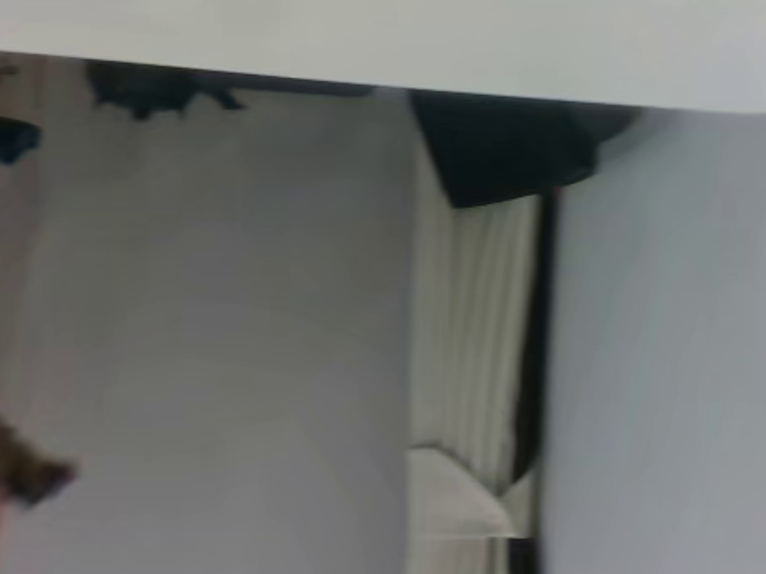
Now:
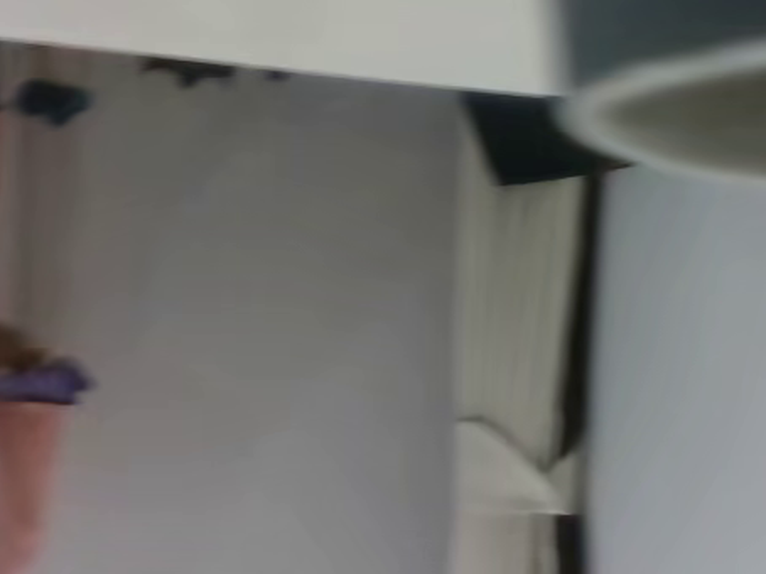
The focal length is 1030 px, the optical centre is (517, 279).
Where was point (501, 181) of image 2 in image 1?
[457, 205]
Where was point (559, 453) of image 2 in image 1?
[513, 475]
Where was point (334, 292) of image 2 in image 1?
[288, 321]
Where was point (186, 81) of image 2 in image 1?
[140, 114]
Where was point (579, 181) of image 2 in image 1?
[534, 199]
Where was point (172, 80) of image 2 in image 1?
[127, 113]
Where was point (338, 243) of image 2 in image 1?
[291, 272]
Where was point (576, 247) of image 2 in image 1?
[529, 270]
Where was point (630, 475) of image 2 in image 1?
[584, 493]
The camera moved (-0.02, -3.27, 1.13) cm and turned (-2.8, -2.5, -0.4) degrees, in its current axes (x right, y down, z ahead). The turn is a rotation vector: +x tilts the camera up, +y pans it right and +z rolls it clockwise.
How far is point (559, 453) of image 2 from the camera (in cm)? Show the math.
Same point in image 1: (513, 475)
Lens distortion: small
Corrected for the turn = (513, 475) rotated by (2.8, 2.5, 0.4) degrees = (557, 424)
Parallax in y = 424 − 453 = -29 px
Pixels from centre = 424 − 279 = 145 px
Depth = (focal length × move down − pixels from centre × move ahead) ÷ parallax = (1030 × (-3.27) − 145 × 1.13) ÷ (-29) = (-3368.1 − 163.85) ÷ (-29) = -3531.95 ÷ (-29) = 121.8 cm
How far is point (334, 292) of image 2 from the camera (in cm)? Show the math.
Same point in image 1: (288, 321)
Lens distortion: small
Corrected for the turn = (288, 321) rotated by (2.8, 2.5, 0.4) degrees = (335, 269)
Parallax in y = 269 − 292 = -23 px
Pixels from centre = 269 − 279 = -10 px
Depth = (focal length × move down − pixels from centre × move ahead) ÷ parallax = (1030 × (-3.27) − (-10) × 1.13) ÷ (-23) = (-3368.1 − (-11.3)) ÷ (-23) = -3356.8 ÷ (-23) = 145.9 cm
